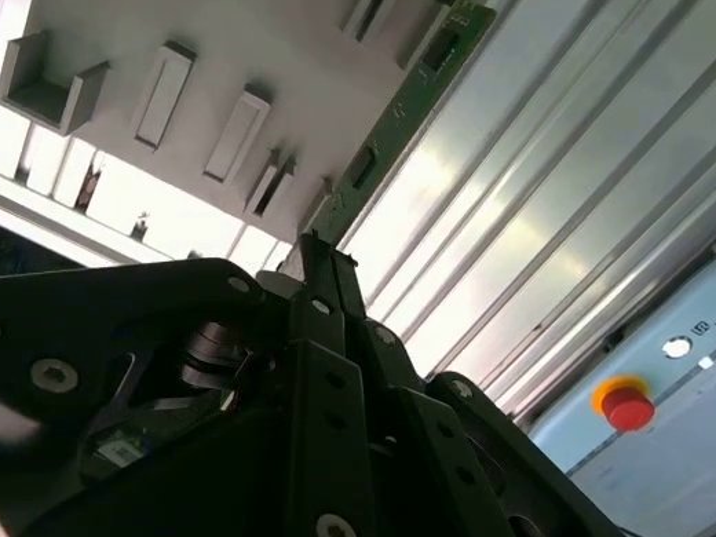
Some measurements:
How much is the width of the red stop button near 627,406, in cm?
3.3 cm.

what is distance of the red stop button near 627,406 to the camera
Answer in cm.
35.5 cm.

